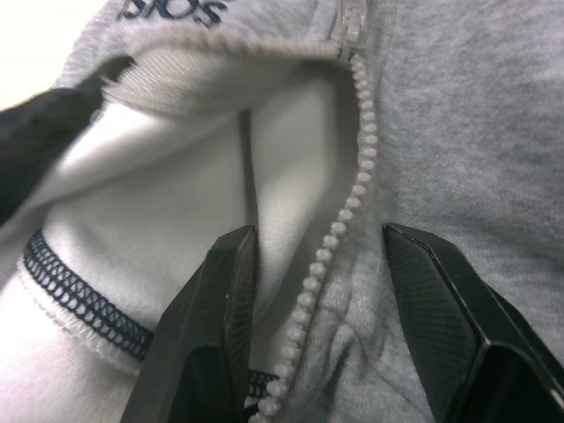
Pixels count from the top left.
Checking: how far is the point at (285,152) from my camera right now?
9.6 centimeters
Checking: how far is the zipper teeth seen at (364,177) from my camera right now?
9.2 centimeters
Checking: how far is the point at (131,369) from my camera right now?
7.2 centimeters
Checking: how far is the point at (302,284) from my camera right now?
8.7 centimeters
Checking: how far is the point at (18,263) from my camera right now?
8.0 centimeters
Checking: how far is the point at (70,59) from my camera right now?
10.4 centimeters
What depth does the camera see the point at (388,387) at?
8.6 centimeters
